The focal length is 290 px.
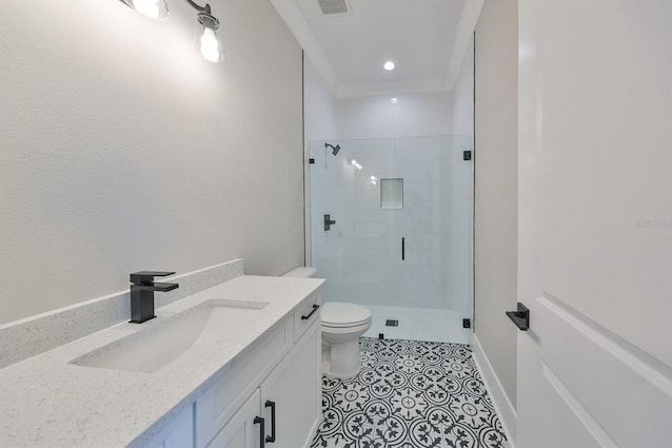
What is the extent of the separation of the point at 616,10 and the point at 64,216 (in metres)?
1.34

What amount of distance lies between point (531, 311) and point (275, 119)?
192cm

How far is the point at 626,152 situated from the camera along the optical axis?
1.55 ft

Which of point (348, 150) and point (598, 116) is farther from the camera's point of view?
point (348, 150)

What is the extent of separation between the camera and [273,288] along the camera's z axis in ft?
4.43

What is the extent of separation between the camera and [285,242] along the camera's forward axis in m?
2.31

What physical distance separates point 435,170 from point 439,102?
3.45ft

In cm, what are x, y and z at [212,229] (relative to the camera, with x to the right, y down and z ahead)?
(-61, 3, 144)

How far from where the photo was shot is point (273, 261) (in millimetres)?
2072

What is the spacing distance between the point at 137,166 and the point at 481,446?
6.54 ft

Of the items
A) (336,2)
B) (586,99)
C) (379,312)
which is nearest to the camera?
(586,99)

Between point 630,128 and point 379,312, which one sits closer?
point 630,128

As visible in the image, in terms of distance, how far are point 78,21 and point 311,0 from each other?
1.74 metres

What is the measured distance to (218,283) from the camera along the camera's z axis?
1440 mm

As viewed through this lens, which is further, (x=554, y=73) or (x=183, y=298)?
(x=183, y=298)

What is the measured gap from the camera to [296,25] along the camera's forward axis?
7.74ft

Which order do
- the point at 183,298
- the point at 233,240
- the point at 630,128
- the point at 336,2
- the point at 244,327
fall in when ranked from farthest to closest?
the point at 336,2
the point at 233,240
the point at 183,298
the point at 244,327
the point at 630,128

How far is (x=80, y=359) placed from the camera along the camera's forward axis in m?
0.73

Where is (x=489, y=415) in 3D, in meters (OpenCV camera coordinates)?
(0.87, 1.09, 1.65)

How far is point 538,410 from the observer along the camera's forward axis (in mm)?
797

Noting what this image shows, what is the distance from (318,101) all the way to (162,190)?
2300 mm

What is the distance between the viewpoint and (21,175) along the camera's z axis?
0.74 m

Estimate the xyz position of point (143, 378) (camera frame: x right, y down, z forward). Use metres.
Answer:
(-0.41, 0.33, 0.62)
